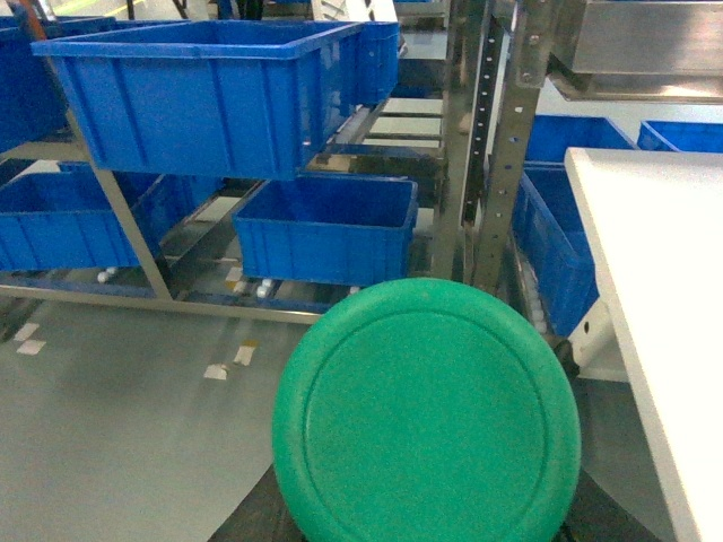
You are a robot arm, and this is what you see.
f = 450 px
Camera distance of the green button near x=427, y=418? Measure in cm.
6.6
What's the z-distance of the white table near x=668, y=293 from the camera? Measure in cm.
41.6
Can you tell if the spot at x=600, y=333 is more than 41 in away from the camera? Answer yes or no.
no
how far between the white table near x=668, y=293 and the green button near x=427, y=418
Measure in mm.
442
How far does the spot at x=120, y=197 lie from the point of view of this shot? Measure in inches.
35.7
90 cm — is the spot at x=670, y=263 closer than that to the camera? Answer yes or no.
yes
